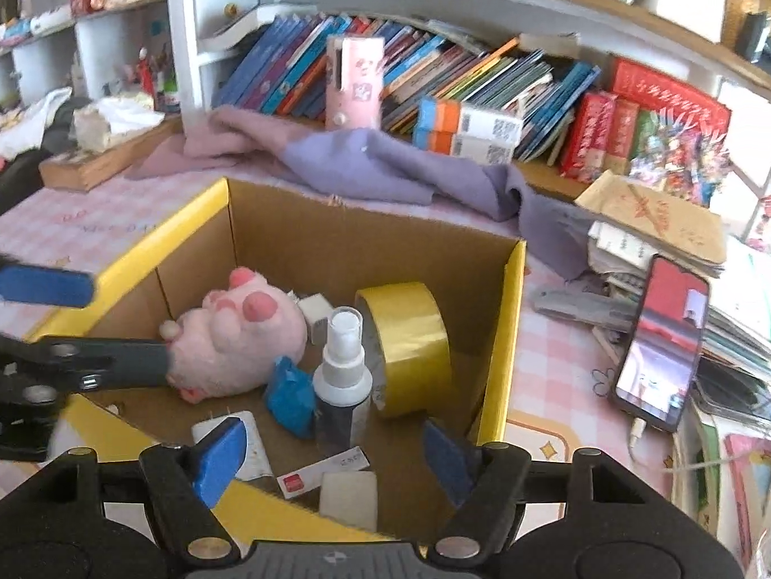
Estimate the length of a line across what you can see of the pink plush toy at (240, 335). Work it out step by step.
True span: about 10.4 cm
Edge pixels: (172, 386), (290, 298)
Span in pixels = sqrt((290 - 172)^2 + (386 - 298)^2) = 147 px
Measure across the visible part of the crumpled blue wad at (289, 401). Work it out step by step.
True span: about 4.6 cm
Edge pixels: (287, 430), (293, 363)
Span in pixels = sqrt((293 - 287)^2 + (430 - 363)^2) = 67 px
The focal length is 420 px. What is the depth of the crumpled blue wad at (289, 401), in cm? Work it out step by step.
Distance = focal length * true span / span in pixels = 420 * 4.6 / 67 = 28.8 cm
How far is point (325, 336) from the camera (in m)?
0.345
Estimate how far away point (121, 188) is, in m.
0.589
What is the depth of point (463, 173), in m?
0.499
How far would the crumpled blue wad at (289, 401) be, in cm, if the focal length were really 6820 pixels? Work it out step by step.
Distance = focal length * true span / span in pixels = 6820 * 4.6 / 67 = 468.2 cm
